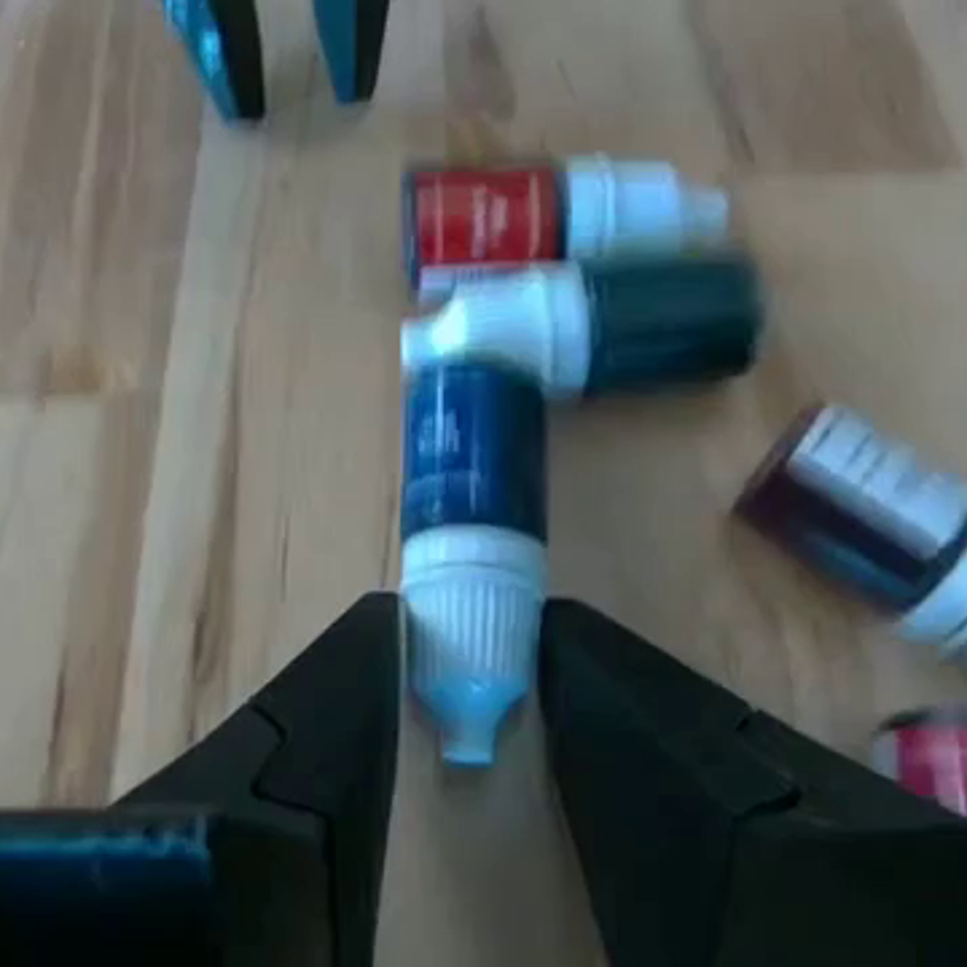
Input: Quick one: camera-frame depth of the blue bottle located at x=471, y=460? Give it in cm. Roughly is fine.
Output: ~11 cm.
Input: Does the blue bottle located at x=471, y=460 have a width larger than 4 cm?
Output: Nope.
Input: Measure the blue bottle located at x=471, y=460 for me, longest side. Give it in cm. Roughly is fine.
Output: ~5 cm.
